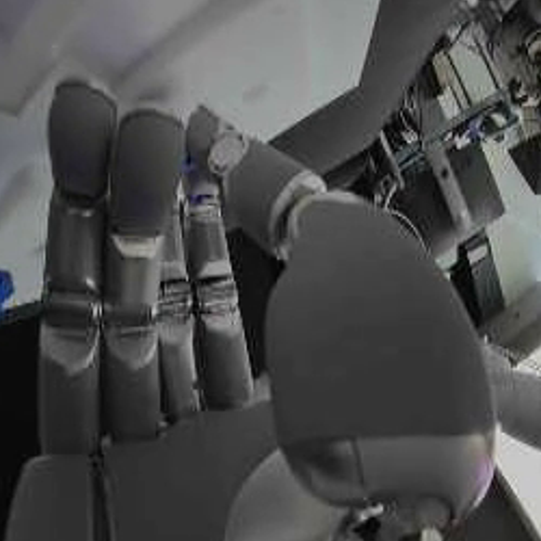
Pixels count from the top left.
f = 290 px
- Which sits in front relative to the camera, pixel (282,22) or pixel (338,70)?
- pixel (282,22)
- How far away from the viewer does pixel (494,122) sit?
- 43.0 inches
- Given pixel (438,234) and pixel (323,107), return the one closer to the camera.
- pixel (323,107)
